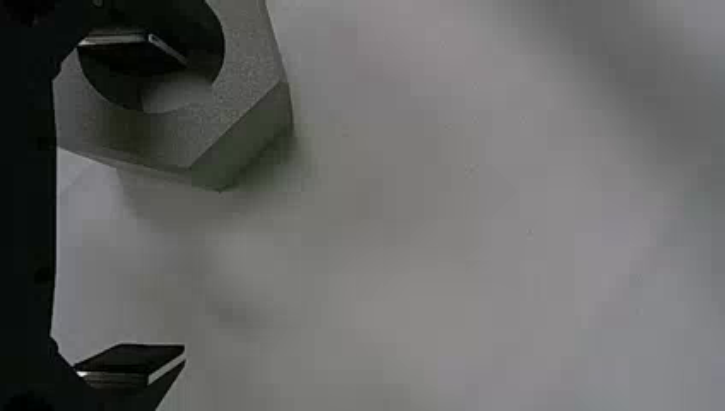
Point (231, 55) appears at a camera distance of 13.9 cm.
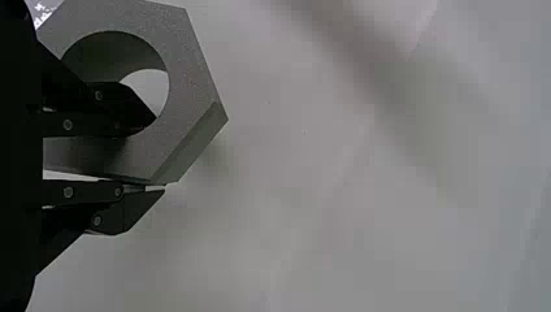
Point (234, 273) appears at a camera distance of 24.1 cm.
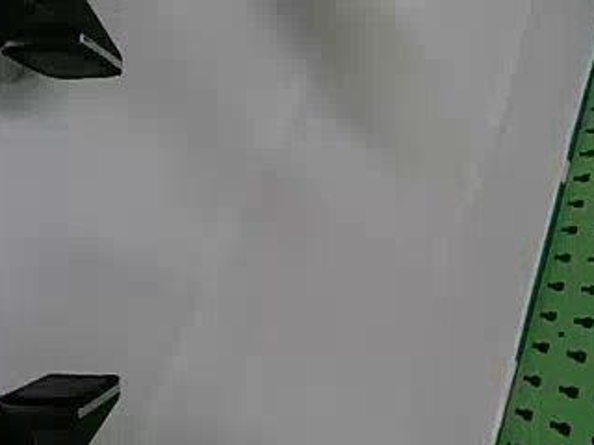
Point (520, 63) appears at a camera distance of 60.6 cm.
